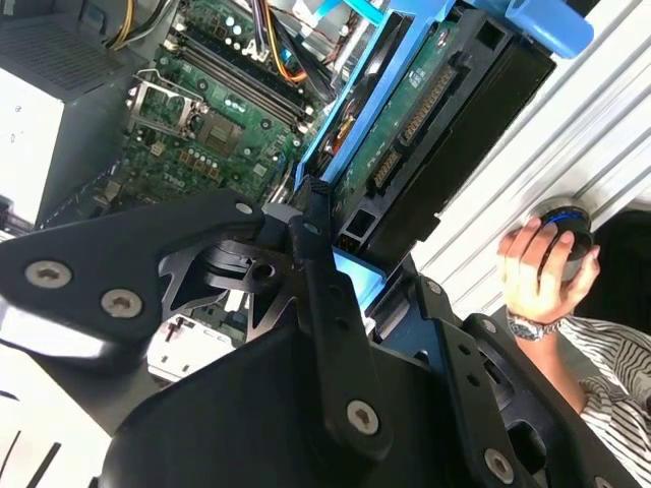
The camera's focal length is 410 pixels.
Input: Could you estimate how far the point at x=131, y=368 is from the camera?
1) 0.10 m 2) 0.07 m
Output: 2) 0.07 m
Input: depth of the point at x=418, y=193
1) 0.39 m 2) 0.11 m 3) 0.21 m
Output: 2) 0.11 m
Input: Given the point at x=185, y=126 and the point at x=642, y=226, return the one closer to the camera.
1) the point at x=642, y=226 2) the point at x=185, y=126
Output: 2) the point at x=185, y=126
